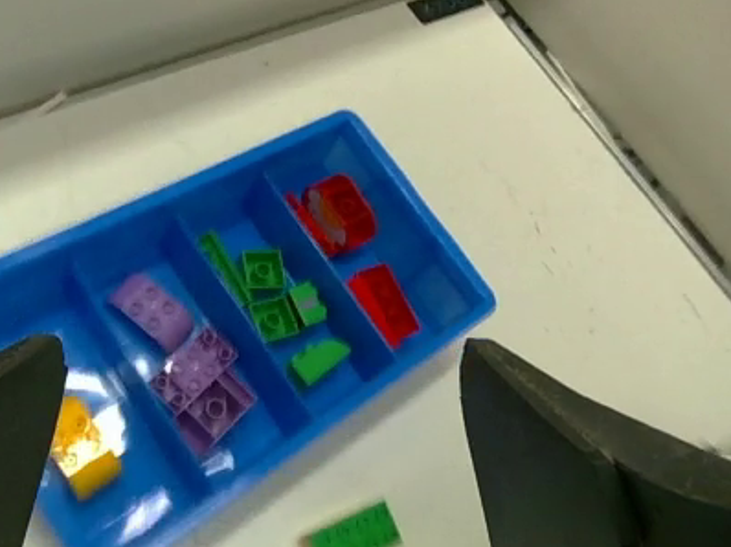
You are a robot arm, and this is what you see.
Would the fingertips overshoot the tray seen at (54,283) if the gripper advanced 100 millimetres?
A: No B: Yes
A
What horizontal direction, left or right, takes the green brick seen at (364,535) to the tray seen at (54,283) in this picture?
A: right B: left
B
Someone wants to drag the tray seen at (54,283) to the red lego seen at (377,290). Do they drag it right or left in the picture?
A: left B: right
B
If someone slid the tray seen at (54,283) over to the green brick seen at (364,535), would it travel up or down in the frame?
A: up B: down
B
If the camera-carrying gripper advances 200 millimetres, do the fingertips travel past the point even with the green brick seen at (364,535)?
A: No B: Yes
B
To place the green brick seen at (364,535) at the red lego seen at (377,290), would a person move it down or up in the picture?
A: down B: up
B
